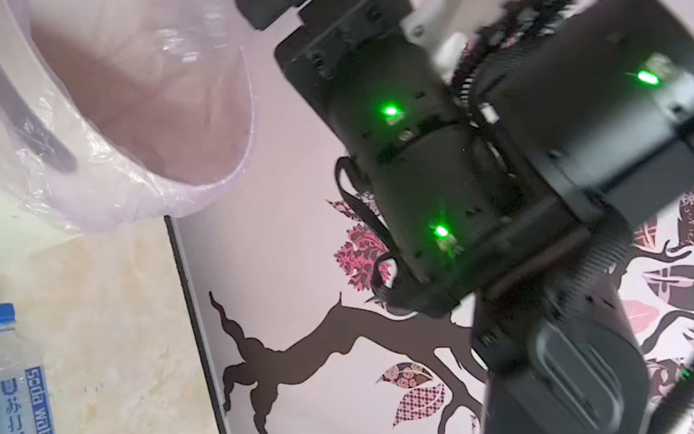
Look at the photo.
point (597, 309) depth	219 mm
point (167, 237) minus point (344, 76) depth	514 mm
point (211, 107) distance from lens	503 mm
distance from camera to point (102, 298)	614 mm
range to point (17, 168)	305 mm
